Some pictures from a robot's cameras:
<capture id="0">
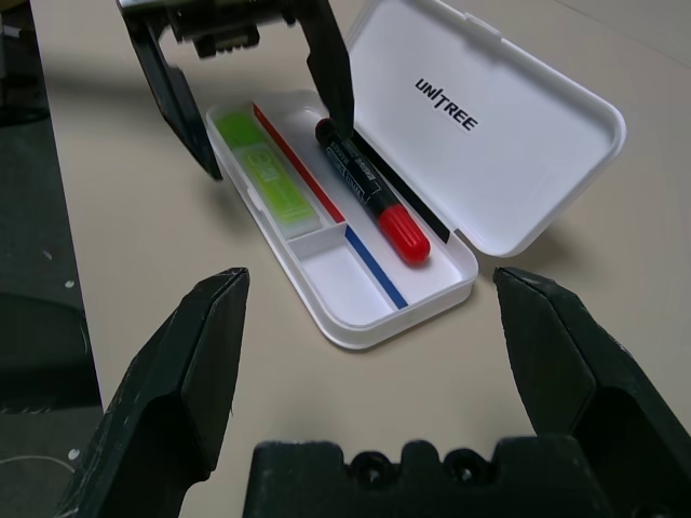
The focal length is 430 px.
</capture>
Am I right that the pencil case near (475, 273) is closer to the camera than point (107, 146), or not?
Yes
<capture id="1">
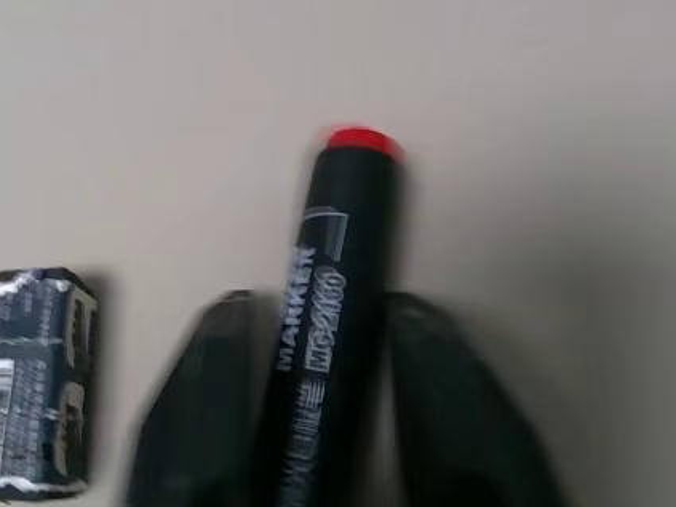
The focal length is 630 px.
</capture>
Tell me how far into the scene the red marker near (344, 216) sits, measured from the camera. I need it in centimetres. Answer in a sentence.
The red marker near (344, 216) appears at a camera distance of 11.0 centimeters.
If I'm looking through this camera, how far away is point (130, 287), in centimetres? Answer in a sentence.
In camera coordinates, point (130, 287) has a depth of 12.4 centimeters.
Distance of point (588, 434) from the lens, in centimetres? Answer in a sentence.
Point (588, 434) is at a depth of 11.0 centimeters.
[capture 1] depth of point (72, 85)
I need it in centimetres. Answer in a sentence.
The distance from the camera to point (72, 85) comes out to 14.3 centimeters.
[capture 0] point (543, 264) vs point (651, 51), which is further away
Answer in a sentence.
Between point (543, 264) and point (651, 51), the object deeper in the scene is point (651, 51).
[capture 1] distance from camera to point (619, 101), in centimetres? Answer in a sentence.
Point (619, 101) sits 13.2 centimeters from the camera.
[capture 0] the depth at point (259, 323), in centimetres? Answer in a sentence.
Point (259, 323) sits 19.3 centimeters from the camera.
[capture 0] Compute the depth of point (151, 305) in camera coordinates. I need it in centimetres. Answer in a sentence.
The camera sees point (151, 305) at a depth of 19.4 centimeters.
